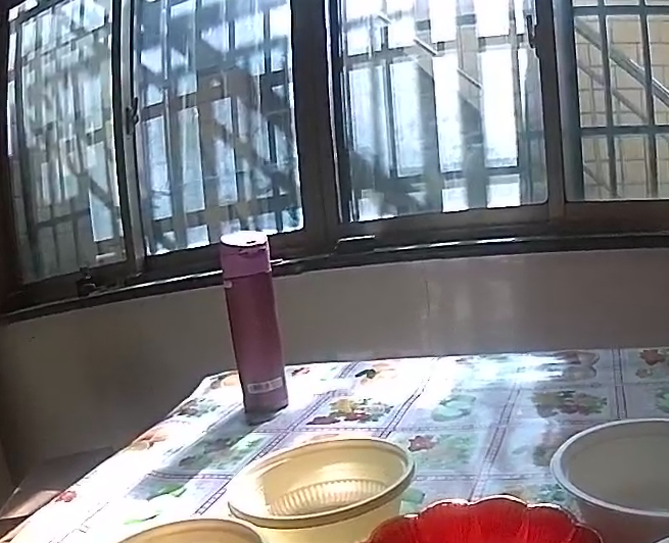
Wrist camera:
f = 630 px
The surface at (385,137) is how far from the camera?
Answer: 5.4 feet or so.
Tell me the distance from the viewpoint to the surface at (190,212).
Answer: Maybe 6.1 feet.
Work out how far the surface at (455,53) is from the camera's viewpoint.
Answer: I'd say 5.1 feet.
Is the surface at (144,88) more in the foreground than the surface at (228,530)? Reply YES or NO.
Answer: NO.
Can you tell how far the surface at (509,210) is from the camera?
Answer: About 5.0 feet from the camera.
